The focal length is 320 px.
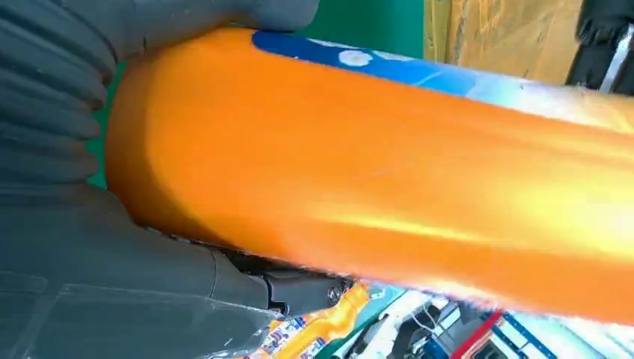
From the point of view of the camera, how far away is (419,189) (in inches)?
3.34
